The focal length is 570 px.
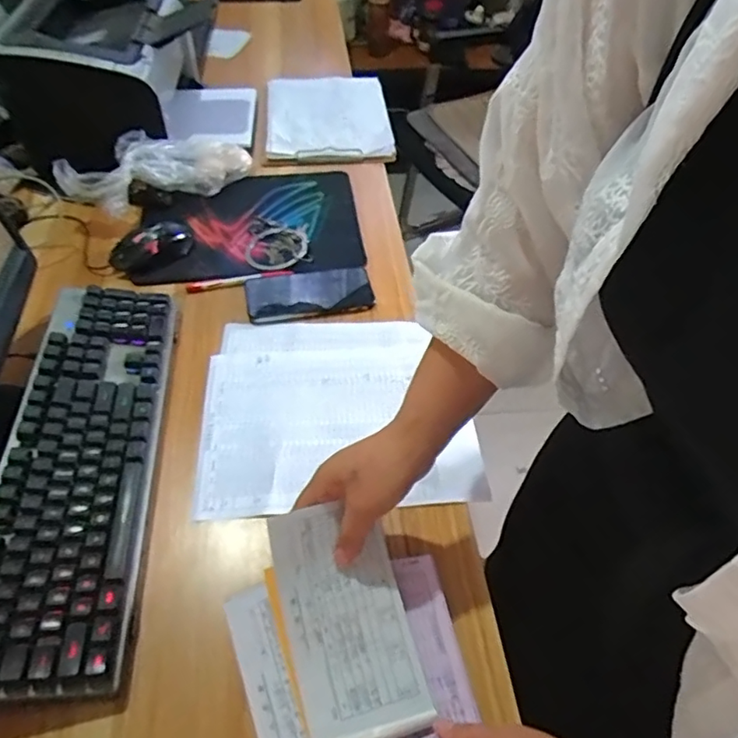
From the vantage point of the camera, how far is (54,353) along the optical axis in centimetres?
60.3

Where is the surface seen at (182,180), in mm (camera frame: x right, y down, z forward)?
(-274, -278, 842)

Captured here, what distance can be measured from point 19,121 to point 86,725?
84.1 cm

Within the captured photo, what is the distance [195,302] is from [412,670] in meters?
0.518

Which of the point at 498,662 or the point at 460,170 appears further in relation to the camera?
the point at 460,170

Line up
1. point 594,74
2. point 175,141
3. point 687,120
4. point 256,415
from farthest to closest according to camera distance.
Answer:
1. point 175,141
2. point 256,415
3. point 594,74
4. point 687,120

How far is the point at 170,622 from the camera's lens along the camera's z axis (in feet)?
1.603

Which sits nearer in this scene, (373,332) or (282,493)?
(282,493)

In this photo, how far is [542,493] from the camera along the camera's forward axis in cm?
69.0

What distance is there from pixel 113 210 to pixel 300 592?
0.619m

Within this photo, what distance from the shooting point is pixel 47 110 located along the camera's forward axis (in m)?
0.838

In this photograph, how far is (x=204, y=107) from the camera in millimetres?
1057

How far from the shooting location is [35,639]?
0.438m

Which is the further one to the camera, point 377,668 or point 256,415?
point 256,415

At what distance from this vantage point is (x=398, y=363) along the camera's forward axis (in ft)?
2.236

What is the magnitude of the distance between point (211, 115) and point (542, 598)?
943 mm

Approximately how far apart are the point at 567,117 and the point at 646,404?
0.187 metres

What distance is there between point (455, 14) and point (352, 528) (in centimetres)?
237.8

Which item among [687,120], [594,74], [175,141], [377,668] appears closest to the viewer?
[687,120]

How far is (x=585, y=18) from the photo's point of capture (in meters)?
0.277

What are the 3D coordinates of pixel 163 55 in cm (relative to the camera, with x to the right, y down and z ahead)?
(-33.9, -51.7, 94.4)

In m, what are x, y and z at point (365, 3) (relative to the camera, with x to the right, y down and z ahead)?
(-0.013, -1.381, 2.161)

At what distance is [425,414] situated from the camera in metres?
0.429
